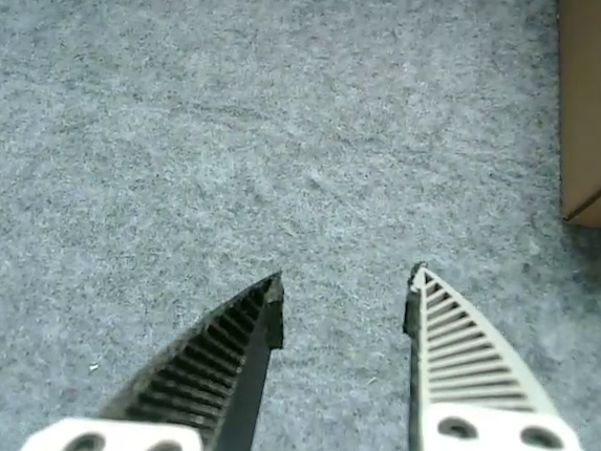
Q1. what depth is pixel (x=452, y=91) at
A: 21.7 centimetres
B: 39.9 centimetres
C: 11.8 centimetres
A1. A

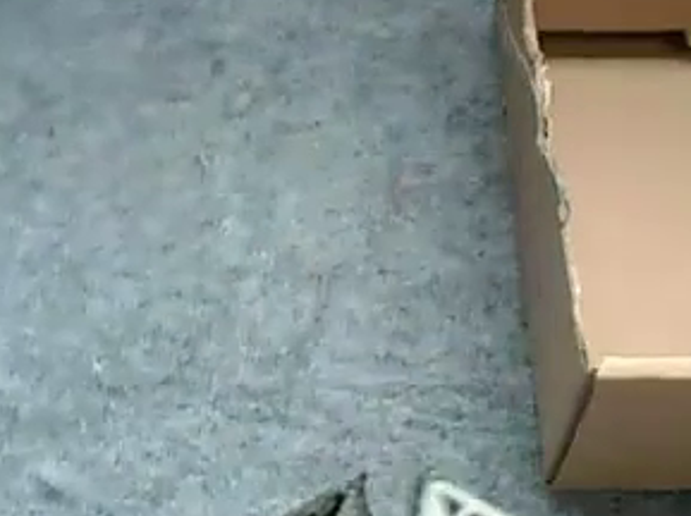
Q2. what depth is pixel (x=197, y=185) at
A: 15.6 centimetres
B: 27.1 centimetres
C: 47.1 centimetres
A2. B

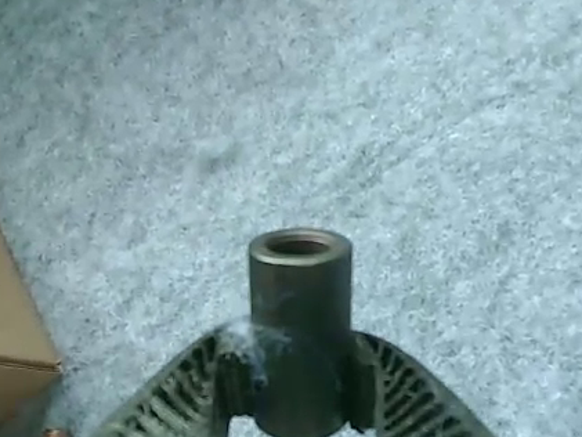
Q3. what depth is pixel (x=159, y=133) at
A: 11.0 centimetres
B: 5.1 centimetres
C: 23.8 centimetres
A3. C

